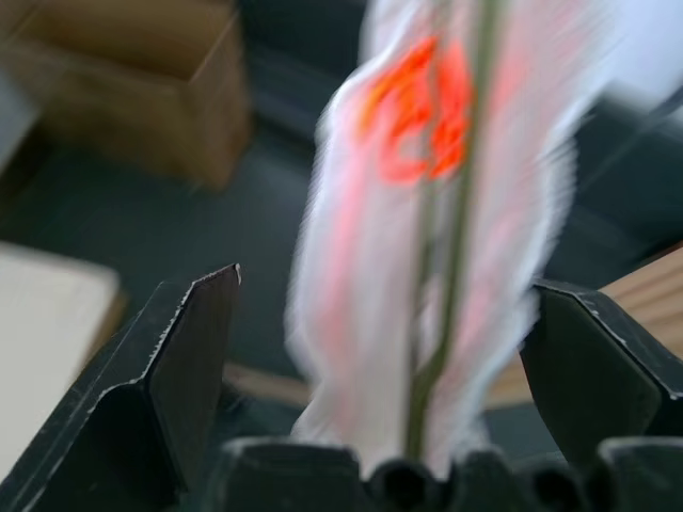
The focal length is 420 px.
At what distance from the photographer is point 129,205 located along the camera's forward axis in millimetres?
886

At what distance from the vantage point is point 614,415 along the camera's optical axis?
7.0cm

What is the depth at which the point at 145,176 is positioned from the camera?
92.0 cm

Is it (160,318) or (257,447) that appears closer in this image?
(257,447)

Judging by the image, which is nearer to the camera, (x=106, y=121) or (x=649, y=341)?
(x=649, y=341)

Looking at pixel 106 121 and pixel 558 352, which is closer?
pixel 558 352

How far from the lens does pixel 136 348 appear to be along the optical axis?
65 millimetres

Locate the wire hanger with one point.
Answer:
(459,213)

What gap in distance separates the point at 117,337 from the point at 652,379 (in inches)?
3.31

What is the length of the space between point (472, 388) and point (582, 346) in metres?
0.02

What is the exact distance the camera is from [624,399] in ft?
0.22

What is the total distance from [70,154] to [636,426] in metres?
1.11

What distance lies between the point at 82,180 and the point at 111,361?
1.01 metres

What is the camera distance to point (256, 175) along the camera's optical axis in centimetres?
93.3

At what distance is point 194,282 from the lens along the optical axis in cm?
8.3

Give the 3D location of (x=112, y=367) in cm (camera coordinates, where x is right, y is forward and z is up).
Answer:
(-3.3, 6.2, -1.7)

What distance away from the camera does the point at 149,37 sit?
2.825 feet

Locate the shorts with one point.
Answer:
[363, 321]

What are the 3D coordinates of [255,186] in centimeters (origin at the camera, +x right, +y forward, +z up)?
(-17.5, 92.0, 15.0)
